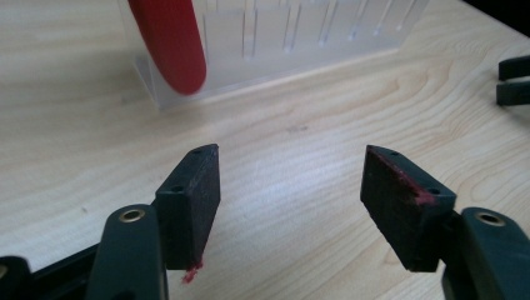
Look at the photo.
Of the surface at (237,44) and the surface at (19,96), the surface at (237,44) is higher.
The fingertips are 6cm off the table.
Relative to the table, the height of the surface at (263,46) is 4cm.
